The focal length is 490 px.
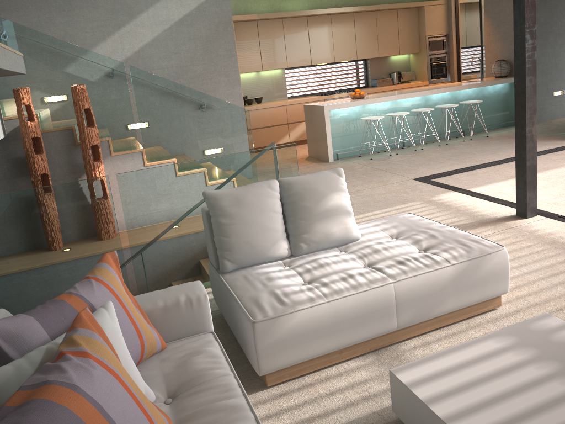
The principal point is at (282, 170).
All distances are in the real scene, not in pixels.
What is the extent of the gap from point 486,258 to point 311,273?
1.00 metres

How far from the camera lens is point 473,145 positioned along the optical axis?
7791mm

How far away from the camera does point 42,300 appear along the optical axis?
3.27 m

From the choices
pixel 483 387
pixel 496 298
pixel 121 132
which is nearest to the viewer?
pixel 483 387

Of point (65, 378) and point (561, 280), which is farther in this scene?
point (561, 280)

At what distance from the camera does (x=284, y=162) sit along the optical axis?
3.74 m

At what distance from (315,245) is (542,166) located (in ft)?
14.3

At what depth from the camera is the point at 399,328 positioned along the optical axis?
2.64 m

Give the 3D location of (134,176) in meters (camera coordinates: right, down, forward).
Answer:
(-1.02, 0.04, 3.36)

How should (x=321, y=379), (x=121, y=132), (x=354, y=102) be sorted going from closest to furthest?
(x=321, y=379), (x=121, y=132), (x=354, y=102)

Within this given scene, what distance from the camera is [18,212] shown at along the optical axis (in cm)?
313

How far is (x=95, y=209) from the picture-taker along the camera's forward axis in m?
3.30

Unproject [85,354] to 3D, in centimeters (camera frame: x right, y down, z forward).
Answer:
(-57, 53, 140)

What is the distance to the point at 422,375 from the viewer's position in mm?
2023

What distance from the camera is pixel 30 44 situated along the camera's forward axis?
191 inches

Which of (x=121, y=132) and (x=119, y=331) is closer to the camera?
(x=119, y=331)

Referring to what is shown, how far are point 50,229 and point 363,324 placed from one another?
83.1 inches

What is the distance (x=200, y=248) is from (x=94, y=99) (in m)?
2.46

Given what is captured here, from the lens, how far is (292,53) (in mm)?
9638

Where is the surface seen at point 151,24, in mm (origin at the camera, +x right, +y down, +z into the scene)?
(-1744, -1948, 6489)

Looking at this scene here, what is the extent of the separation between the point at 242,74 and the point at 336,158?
3052 millimetres

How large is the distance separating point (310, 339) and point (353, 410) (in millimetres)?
375

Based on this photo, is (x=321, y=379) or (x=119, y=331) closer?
(x=119, y=331)
